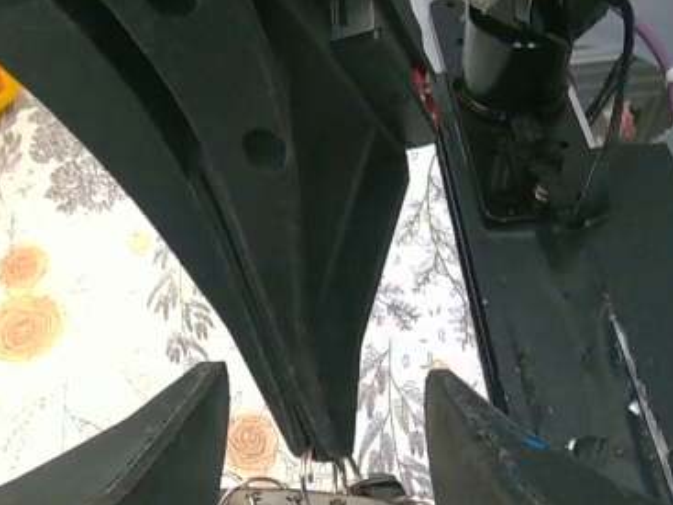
Along the camera's viewing axis, the surface at [182, 107] is 0.133 m out.
The distance from the camera to the surface at [120, 285] is 0.389 m.
From the surface at [319, 379] to the surface at [98, 145] it is 0.068 m.
From the viewpoint of this photo, the surface at [319, 379] is 0.160 m away.
Comparing how far the surface at [98, 145] and the surface at [573, 491] are from the camera, the farther is the surface at [98, 145].
Between the surface at [382, 166] and the surface at [378, 32], the greater distance from the camera belongs to the surface at [382, 166].
